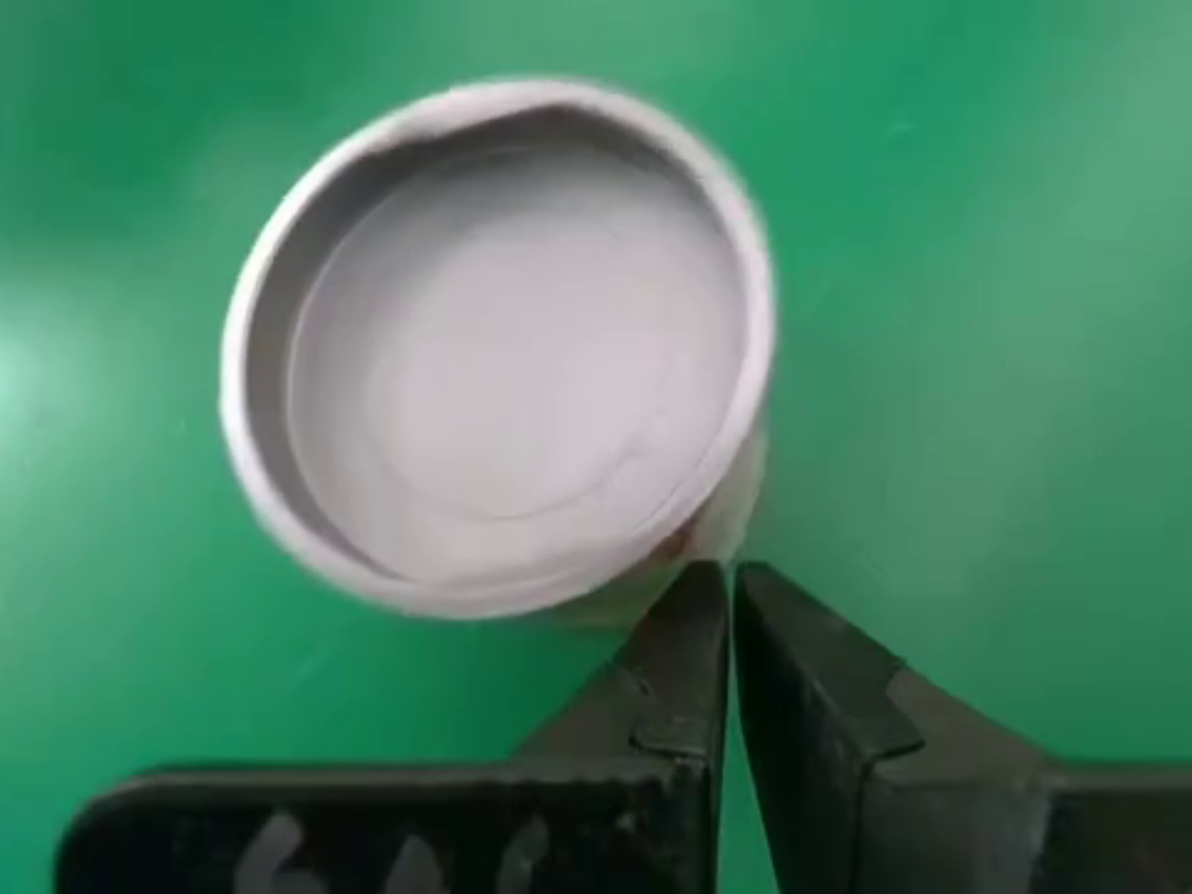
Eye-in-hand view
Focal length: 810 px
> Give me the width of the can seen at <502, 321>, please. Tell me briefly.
The can seen at <502, 321> has a width of 6.6 centimeters.
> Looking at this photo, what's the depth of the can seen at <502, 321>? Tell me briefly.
The distance between the lens and the can seen at <502, 321> is 9.9 centimeters.
